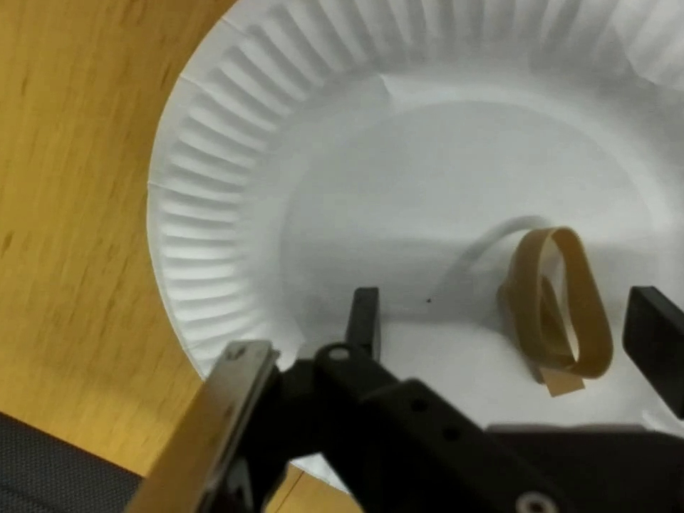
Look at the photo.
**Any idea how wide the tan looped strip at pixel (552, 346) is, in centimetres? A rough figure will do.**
Around 3 centimetres.

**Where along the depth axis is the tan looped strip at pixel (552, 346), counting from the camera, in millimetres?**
Around 177 millimetres.

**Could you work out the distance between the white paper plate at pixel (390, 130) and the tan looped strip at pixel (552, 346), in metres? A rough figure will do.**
Around 0.09 metres.

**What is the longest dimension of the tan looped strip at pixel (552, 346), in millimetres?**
Around 51 millimetres.

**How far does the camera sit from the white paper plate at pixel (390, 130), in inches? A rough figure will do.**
Around 7 inches.

